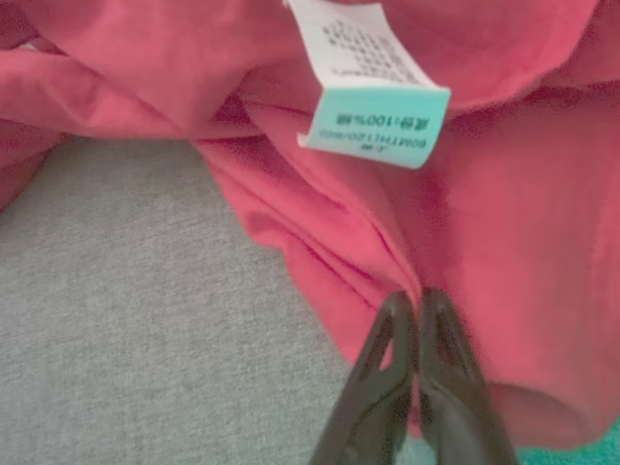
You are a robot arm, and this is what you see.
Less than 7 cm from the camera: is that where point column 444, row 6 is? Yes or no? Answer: No.
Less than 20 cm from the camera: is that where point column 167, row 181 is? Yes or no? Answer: Yes.
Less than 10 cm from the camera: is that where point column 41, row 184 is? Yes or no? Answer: No.
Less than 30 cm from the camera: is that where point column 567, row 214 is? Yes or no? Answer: Yes.
